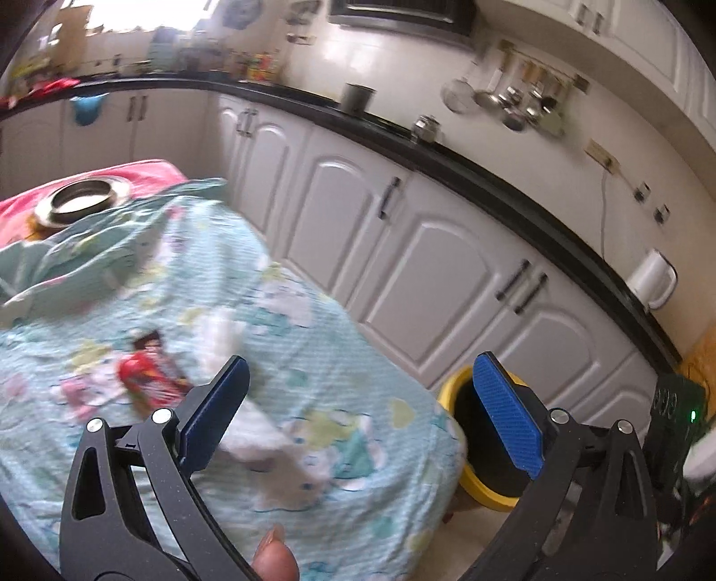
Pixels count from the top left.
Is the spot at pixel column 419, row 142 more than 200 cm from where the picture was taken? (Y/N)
N
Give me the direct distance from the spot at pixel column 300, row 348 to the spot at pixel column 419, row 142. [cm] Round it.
105 cm
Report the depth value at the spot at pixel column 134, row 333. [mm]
197 mm
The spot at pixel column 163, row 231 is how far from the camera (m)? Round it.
0.31 m
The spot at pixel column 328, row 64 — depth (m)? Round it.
1.25 m
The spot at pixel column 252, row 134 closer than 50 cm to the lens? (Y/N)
N
